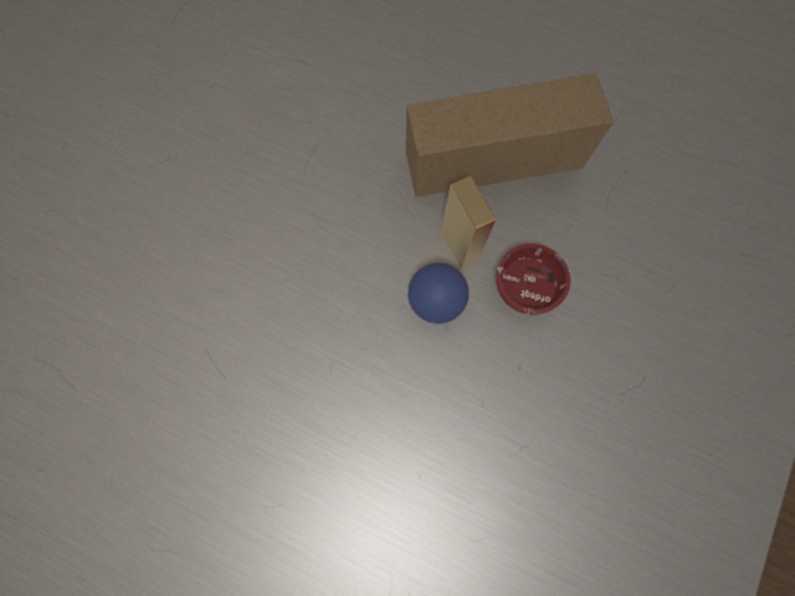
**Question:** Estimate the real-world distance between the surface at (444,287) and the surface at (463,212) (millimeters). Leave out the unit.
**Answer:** 51

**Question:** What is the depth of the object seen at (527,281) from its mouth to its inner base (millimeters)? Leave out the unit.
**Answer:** 14

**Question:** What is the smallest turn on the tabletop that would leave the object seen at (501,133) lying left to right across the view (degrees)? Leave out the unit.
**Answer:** 11

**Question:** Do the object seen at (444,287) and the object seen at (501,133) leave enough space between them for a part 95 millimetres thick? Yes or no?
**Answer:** no

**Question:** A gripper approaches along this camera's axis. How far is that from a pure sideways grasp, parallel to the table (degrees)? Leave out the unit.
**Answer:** 75

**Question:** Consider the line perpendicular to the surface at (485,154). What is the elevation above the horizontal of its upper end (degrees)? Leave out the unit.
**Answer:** 0

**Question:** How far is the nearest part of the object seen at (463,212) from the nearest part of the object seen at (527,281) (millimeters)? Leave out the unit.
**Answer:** 15

